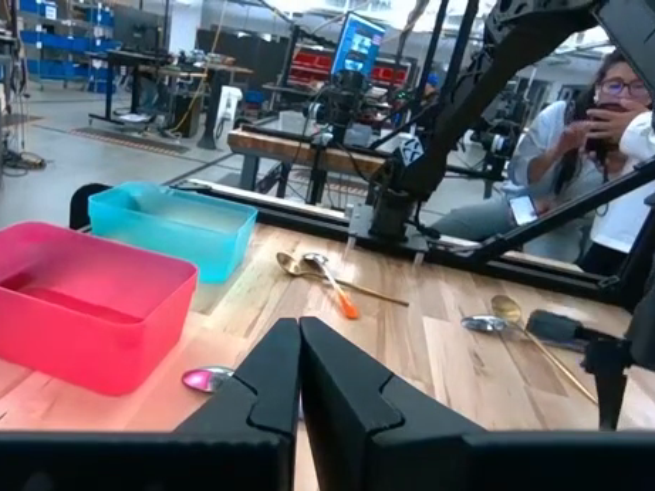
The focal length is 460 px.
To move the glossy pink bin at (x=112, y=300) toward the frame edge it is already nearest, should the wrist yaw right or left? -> Right
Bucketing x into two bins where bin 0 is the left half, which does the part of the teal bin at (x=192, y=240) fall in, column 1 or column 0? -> Column 0
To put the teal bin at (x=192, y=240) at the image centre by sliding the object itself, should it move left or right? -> Right
